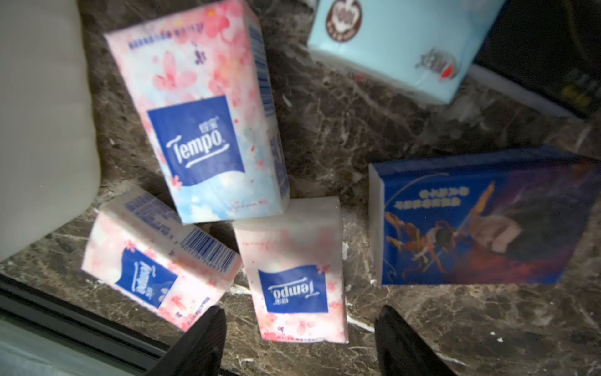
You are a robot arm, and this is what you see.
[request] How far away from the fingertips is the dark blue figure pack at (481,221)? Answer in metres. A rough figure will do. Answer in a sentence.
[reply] Right now, the dark blue figure pack at (481,221) is 0.08 metres from the gripper tips.
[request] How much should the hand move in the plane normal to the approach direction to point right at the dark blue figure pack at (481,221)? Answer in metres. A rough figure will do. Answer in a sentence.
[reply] To line the gripper up with the dark blue figure pack at (481,221) in its own frame, it should move 0.07 metres right and 0.04 metres up.
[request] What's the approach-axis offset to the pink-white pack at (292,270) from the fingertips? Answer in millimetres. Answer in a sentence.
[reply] For the fingertips to be even with the pink-white pack at (292,270), the arm must advance 14 millimetres.
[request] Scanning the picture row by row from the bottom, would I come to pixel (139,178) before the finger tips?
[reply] No.
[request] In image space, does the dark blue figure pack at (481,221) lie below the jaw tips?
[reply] No.
